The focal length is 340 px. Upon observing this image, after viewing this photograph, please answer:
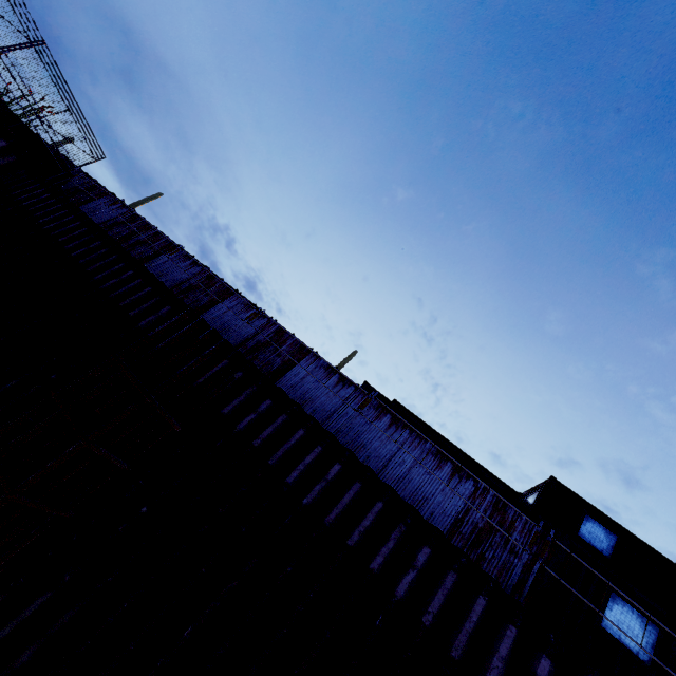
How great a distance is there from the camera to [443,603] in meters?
5.21

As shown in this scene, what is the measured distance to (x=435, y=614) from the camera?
5121 millimetres

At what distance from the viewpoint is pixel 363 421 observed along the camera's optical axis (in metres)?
9.56

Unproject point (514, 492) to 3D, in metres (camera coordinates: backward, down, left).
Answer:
(-13.11, 6.00, -6.86)

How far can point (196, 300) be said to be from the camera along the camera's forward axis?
12383mm

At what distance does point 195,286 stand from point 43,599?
382 inches

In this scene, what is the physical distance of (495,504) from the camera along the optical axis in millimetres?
8297

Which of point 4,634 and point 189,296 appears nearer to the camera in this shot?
point 4,634

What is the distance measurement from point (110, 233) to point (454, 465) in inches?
642

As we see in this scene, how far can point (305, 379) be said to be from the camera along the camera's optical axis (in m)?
10.4

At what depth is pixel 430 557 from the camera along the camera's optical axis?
559cm

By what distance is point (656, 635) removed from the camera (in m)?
6.86

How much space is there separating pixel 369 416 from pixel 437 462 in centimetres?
215

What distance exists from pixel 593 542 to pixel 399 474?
6.58 m

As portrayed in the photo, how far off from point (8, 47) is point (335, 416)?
1642 centimetres

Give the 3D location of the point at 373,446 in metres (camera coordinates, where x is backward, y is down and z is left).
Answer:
(-9.15, 2.93, -0.96)

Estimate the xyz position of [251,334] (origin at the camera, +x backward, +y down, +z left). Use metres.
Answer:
(-11.46, -0.13, 2.92)

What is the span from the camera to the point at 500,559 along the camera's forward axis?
762 cm

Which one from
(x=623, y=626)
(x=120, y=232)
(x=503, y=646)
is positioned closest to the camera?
(x=503, y=646)

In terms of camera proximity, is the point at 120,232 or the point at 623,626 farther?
the point at 120,232

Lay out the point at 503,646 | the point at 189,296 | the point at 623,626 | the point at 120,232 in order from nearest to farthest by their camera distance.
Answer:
the point at 503,646, the point at 623,626, the point at 189,296, the point at 120,232

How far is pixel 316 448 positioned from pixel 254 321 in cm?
636

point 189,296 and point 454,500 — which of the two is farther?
point 189,296
